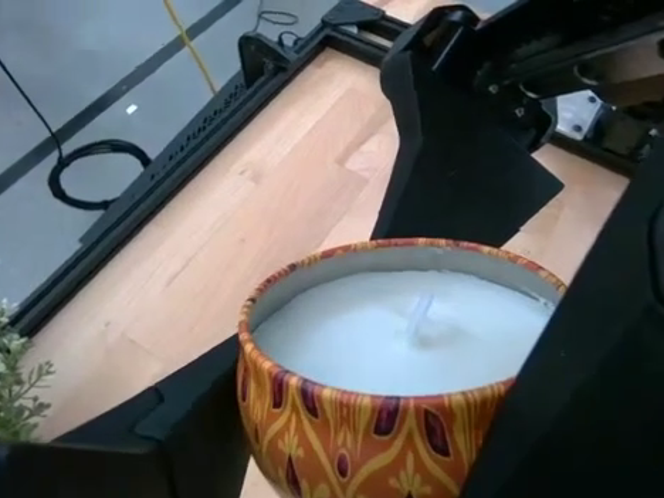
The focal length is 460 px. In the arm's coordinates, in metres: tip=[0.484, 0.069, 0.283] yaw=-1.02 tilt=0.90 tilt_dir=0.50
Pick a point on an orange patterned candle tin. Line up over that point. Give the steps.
Orange patterned candle tin: at (392, 327)
Where the gripper would land: (391, 340)
Gap right in the image ~ -0.004 m
Gap up in the image ~ -0.008 m, after correcting for the viewing angle (in raw pixels, the point is above the landing spot)
Image right, in the arm's axes = (cos(yaw), sin(yaw)) = (cos(-1.02), sin(-1.02)) = (0.523, -0.852)
Image up, in the arm's axes = (-sin(yaw), cos(yaw)) = (0.852, 0.523)
Move = gap right * image right + gap up * image up = -0.004 * (0.523, -0.852) + (-0.008) * (0.852, 0.523) = (-0.009, -0.001) m
New position = tip + move = (0.484, 0.069) + (-0.009, -0.001) = (0.475, 0.068) m
Distance to move = sqrt((-0.009)**2 + (-0.001)**2) = 0.009 m
Lined up already (within 0.02 m)? 0.009 < 0.02, so yes
